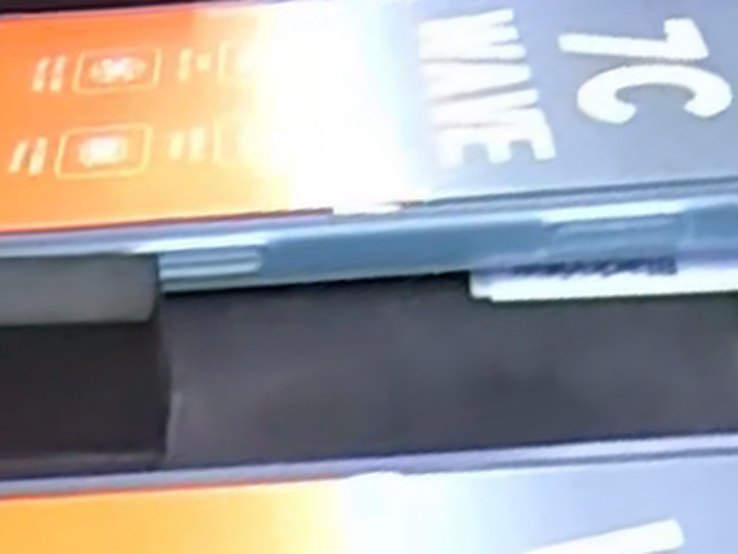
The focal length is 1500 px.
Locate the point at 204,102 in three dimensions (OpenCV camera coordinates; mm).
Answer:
(-27, -29, 247)

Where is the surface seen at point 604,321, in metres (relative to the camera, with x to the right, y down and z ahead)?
(0.034, 0.006, 0.218)

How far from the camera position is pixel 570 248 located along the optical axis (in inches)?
8.68

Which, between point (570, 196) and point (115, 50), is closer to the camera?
point (570, 196)

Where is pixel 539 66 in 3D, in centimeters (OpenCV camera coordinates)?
(2.8, -3.5, 25.2)

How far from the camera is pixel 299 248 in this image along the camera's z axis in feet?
0.712

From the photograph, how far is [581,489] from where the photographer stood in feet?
0.553

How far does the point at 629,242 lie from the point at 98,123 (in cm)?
8.6

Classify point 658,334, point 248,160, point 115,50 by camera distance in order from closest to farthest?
point 658,334, point 248,160, point 115,50

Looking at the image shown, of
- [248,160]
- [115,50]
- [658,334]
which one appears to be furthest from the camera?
[115,50]

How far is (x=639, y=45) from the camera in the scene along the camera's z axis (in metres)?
0.255

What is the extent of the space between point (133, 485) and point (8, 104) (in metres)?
0.097

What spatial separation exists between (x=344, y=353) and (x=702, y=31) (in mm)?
91

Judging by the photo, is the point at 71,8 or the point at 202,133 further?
the point at 71,8

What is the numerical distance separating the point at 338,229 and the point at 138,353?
4.1cm

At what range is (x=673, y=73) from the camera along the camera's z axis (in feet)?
0.806

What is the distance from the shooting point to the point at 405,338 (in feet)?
0.710

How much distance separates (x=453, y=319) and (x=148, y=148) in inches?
2.19

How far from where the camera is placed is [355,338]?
21.6 centimetres

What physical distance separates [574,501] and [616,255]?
0.063 metres

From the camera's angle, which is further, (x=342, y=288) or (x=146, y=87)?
(x=146, y=87)

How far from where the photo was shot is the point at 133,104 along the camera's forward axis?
0.246 m

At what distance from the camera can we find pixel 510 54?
0.837 ft
